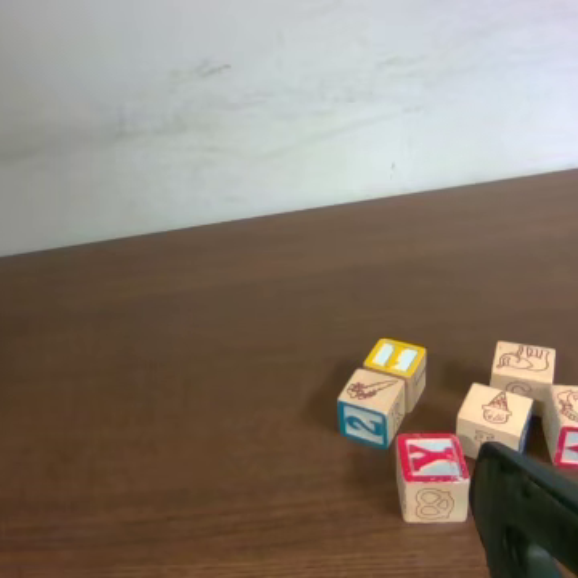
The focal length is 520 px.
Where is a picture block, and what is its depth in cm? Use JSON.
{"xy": [395, 360], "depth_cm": 31.8}
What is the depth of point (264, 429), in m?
0.332
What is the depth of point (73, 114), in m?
0.573
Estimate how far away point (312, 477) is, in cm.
29.4
